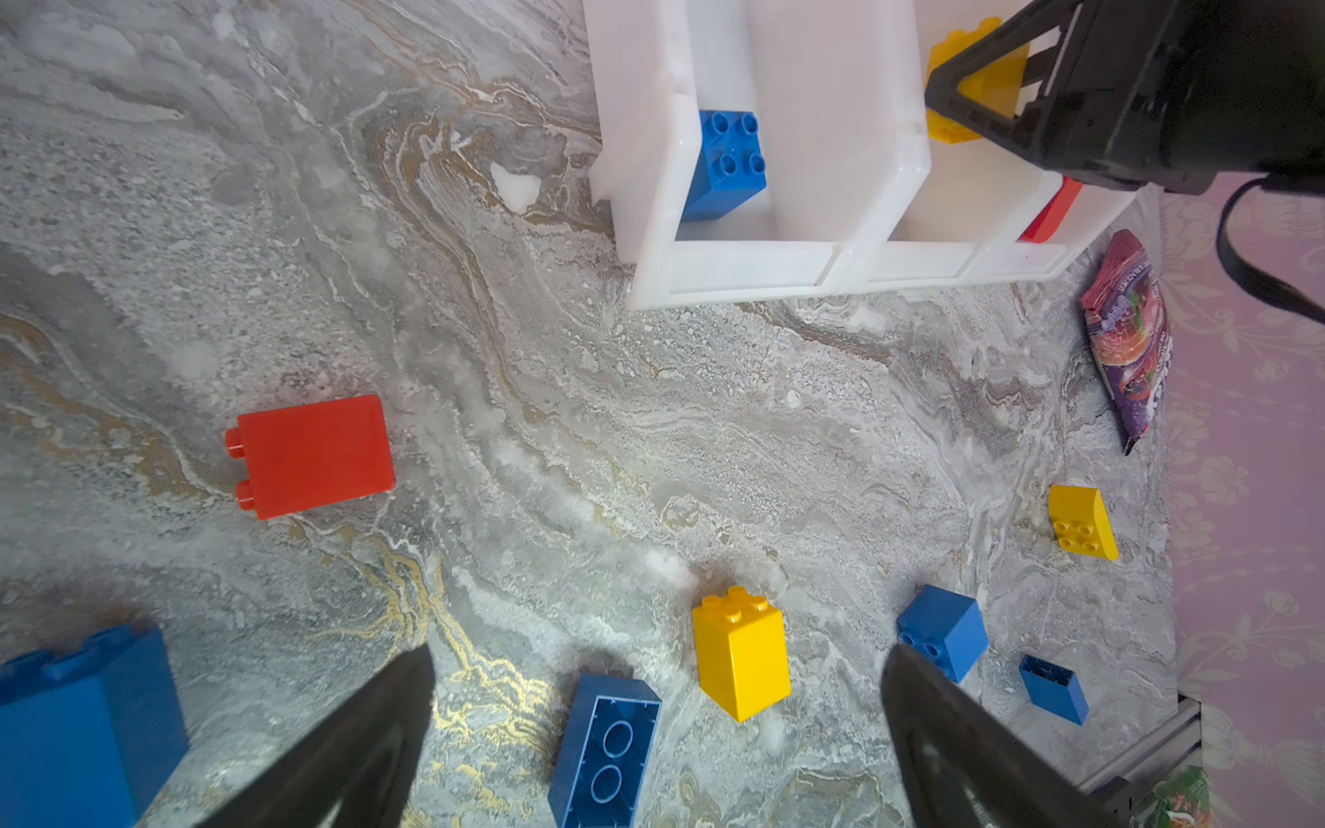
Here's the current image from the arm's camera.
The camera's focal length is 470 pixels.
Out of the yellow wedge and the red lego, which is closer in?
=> The red lego is nearer the lens.
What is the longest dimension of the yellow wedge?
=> Somewhere around 5.7 cm.
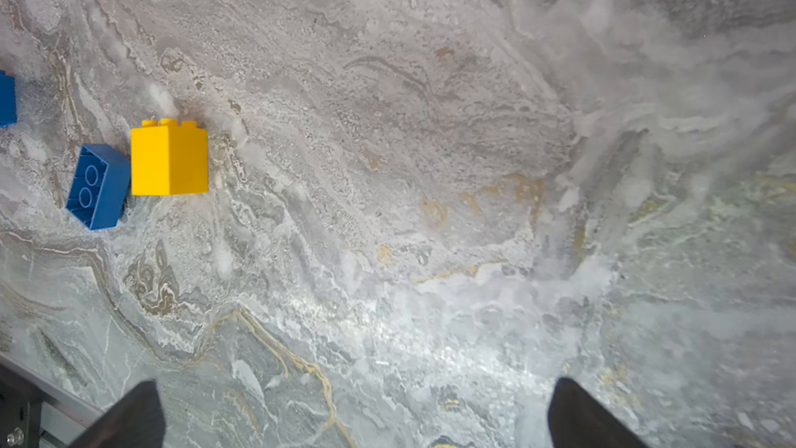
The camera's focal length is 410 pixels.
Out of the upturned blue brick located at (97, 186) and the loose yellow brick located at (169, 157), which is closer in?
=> The loose yellow brick is nearer the lens.
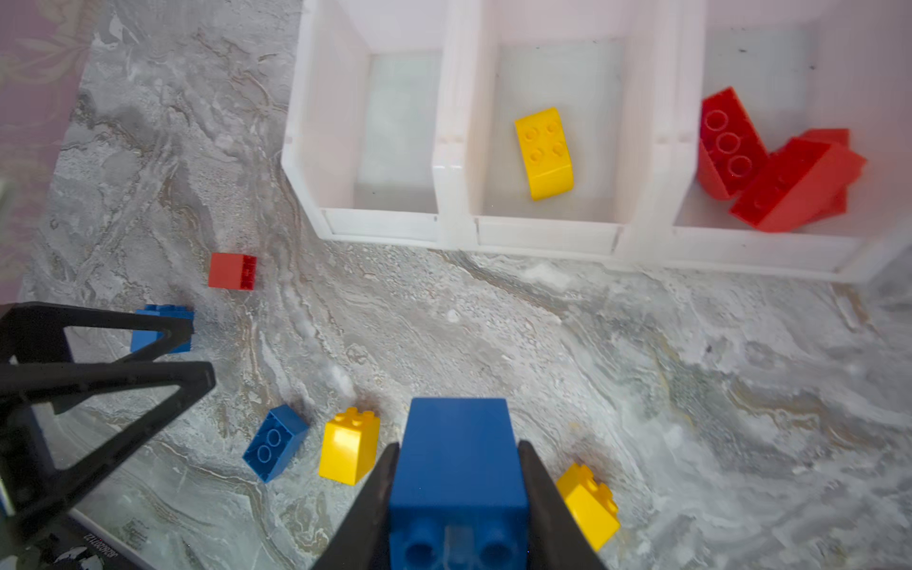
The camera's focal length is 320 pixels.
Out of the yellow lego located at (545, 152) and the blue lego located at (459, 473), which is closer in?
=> The blue lego is nearer the lens.
